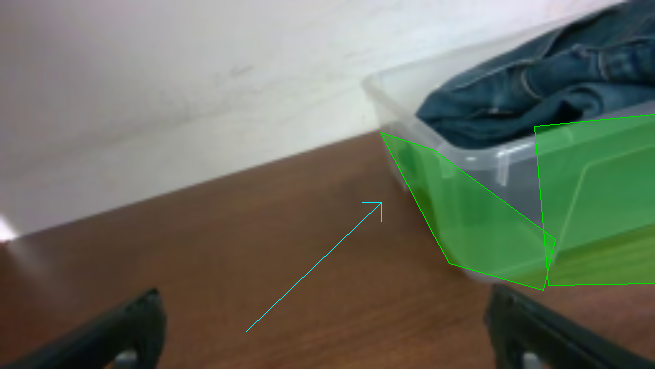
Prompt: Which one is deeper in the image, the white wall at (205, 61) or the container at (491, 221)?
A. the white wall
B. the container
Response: A

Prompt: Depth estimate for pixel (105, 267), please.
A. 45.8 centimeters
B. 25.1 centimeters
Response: A

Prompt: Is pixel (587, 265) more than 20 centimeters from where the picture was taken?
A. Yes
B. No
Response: A

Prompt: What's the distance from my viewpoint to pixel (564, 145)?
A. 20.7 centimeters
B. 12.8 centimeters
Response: A

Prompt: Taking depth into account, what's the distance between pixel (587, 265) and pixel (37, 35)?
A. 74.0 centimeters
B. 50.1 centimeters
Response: A

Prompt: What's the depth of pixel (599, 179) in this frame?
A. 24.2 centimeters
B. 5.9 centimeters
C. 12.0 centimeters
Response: A

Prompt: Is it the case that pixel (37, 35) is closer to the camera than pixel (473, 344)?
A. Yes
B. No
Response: B

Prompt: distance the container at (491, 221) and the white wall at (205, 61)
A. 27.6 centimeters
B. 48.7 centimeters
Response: B

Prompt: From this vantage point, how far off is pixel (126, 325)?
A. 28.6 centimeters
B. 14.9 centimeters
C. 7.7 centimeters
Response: C

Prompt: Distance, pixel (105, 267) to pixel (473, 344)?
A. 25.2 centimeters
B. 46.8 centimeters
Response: B

